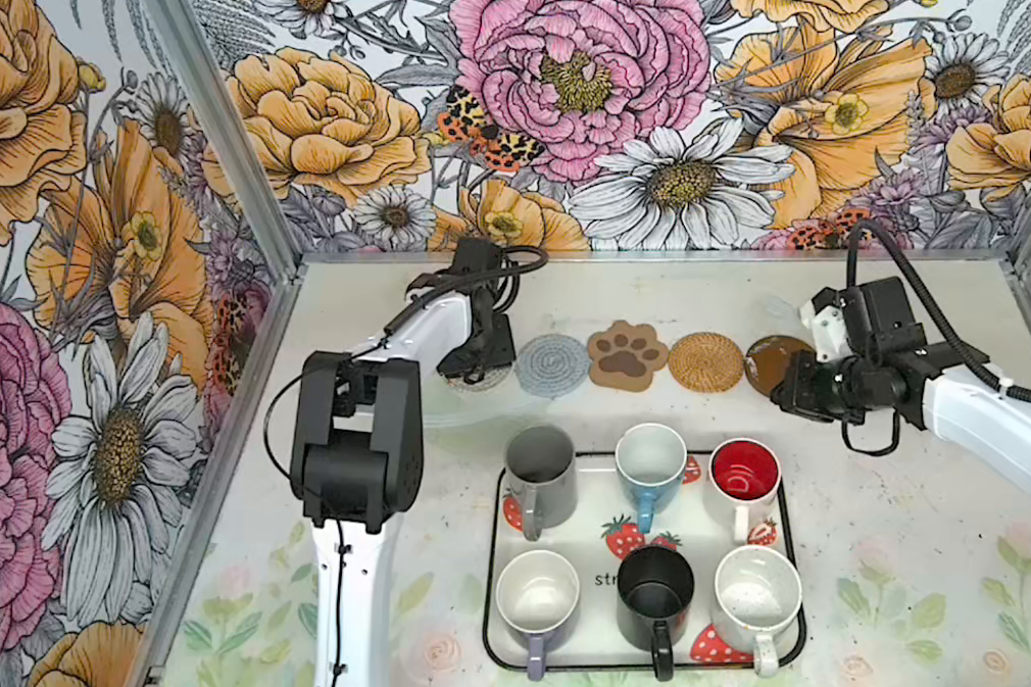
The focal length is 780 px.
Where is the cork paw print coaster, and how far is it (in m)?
(620, 357), 1.119 m
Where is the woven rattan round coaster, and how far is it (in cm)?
(708, 363), 111.2 cm
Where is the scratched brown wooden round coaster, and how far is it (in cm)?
(768, 357), 112.0 cm
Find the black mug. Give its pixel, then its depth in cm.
(654, 585), 87.9 cm
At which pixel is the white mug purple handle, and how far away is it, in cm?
(537, 591), 86.9 cm
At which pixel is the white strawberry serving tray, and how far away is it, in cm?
(562, 598), 87.2 cm
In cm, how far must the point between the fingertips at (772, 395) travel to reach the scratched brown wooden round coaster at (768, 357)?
19.5
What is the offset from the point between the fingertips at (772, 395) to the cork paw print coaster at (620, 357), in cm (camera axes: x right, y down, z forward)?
-18.4, -3.8, 18.8
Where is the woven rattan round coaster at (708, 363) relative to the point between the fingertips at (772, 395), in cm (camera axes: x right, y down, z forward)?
-5.7, -3.0, 18.1
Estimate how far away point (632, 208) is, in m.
1.221
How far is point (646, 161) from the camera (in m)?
1.156
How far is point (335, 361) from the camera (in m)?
0.635
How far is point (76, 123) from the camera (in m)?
0.804
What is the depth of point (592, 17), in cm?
98.8
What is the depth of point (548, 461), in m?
0.896
